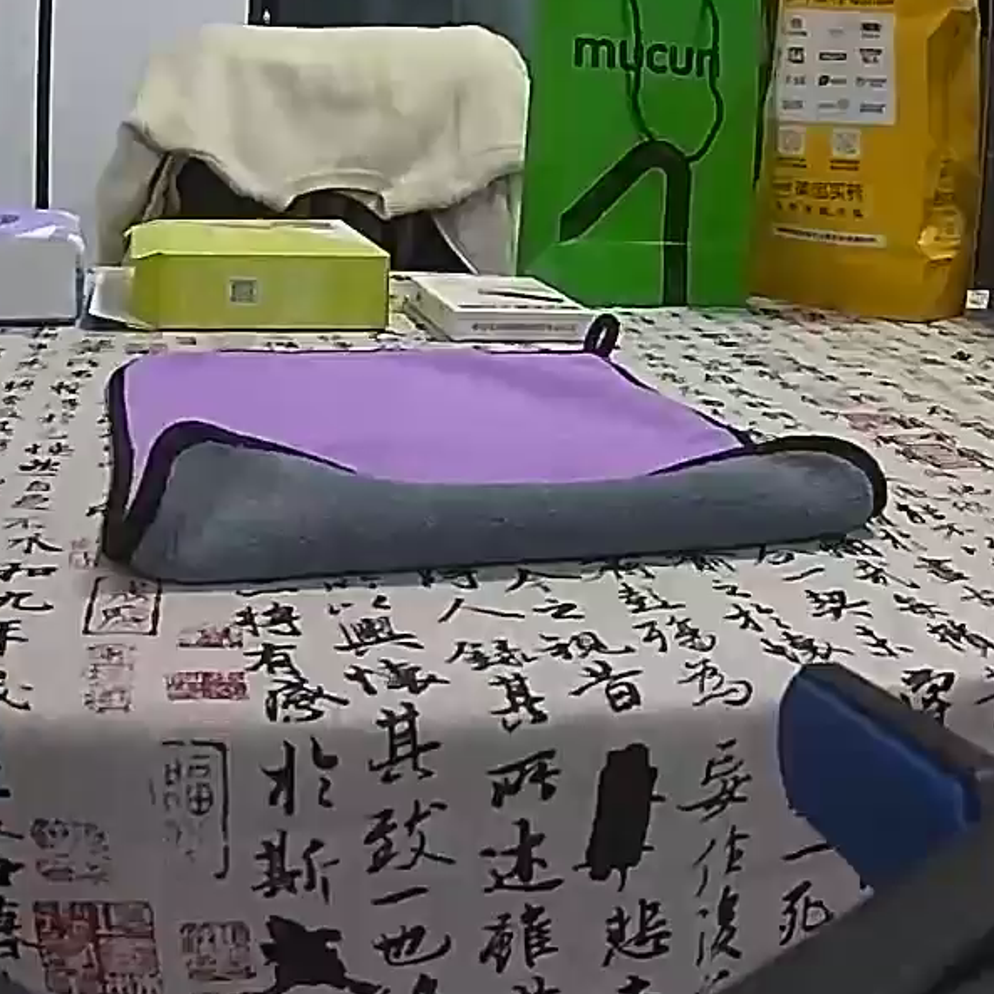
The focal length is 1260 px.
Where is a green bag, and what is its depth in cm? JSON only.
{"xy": [646, 62], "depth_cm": 93.4}
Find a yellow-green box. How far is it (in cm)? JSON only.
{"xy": [200, 274], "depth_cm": 79.9}
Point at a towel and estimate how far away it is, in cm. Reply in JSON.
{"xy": [413, 123], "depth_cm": 175.9}
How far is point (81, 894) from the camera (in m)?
0.314
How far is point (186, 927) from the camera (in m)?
0.320
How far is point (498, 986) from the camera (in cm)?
33.3
